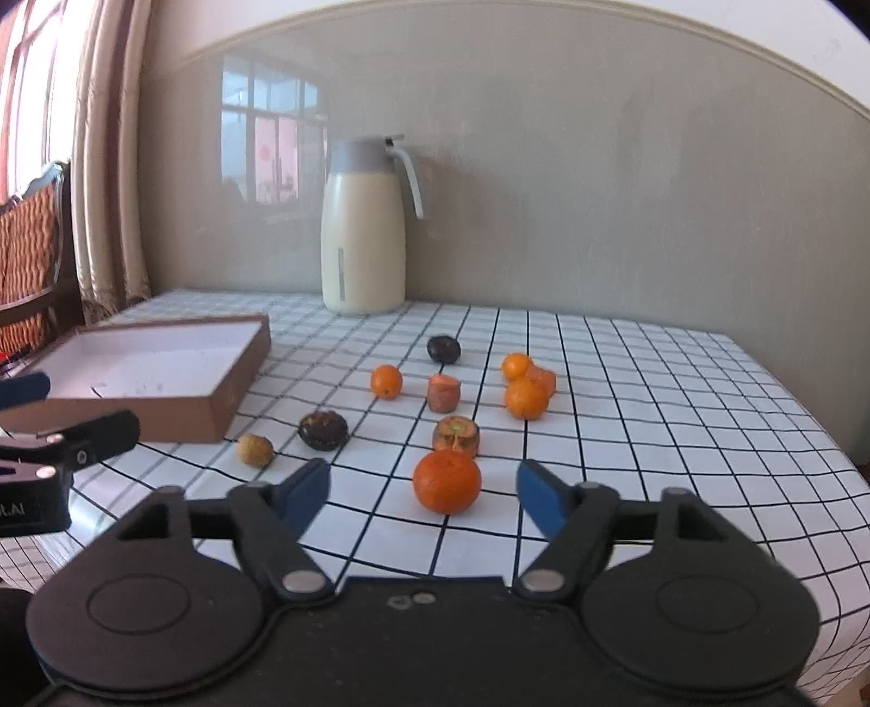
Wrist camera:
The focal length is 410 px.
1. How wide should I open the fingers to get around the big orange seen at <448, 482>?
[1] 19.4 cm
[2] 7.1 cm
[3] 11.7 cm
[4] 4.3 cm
4
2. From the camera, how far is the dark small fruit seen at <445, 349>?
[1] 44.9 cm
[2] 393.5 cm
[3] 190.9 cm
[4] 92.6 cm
1
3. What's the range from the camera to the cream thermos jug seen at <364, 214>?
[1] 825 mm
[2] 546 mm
2
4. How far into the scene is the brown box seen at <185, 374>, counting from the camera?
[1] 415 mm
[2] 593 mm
1
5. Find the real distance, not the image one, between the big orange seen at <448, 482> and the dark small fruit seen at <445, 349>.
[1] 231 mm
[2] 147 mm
1
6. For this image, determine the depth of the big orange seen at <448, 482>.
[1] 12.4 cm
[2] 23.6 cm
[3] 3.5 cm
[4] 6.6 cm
2
